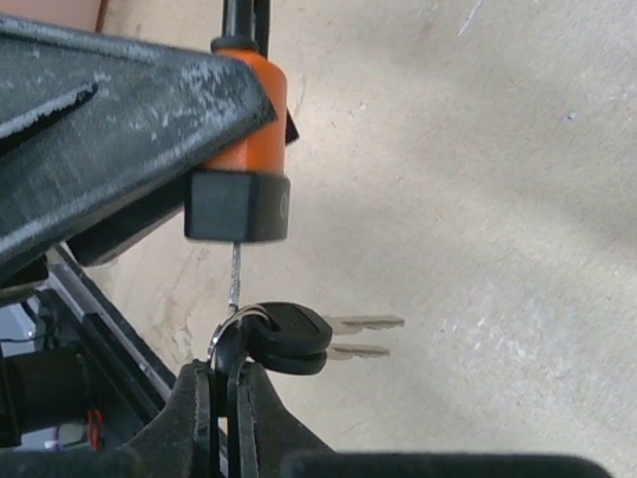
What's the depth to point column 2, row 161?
12.1 centimeters
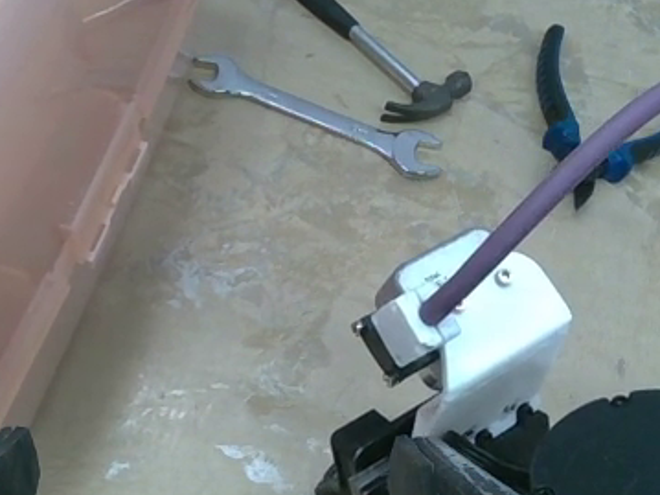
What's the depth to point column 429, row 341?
24.1 centimeters
